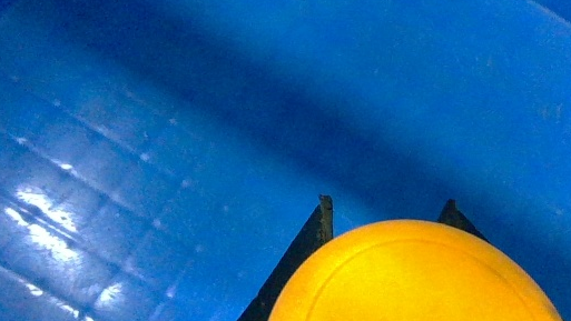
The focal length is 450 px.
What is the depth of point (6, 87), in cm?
20.4
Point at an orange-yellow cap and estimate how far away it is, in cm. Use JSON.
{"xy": [419, 303], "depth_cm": 6.3}
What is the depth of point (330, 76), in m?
0.233
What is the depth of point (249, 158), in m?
0.215
